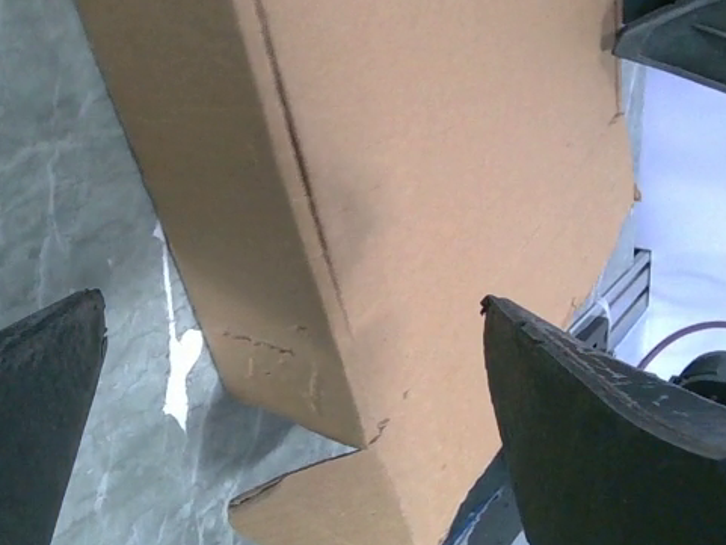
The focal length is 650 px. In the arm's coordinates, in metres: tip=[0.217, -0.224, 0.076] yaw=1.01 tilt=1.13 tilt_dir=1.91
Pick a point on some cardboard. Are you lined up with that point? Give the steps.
Cardboard: pixel (349, 15)
Where the gripper would land if lowered straight down: (117, 275)
Gap right in the image: about 0.023 m
Gap up in the image: about 0.069 m
Image right, in the arm's axes = (cos(yaw), sin(yaw)) = (cos(1.01), sin(1.01)) = (0.532, 0.847)
Image up, in the arm's axes = (-sin(yaw), cos(yaw)) = (-0.847, 0.532)
Move = gap right * image right + gap up * image up = 0.023 * (0.532, 0.847) + 0.069 * (-0.847, 0.532) = (-0.046, 0.056) m
Goal = tip + move = (0.217, -0.224) + (-0.046, 0.056) = (0.171, -0.168) m
Length of the move = sqrt((-0.046)^2 + 0.056^2) = 0.072 m
Lined up (within 0.02 m)? 0.072 >= 0.02, so no
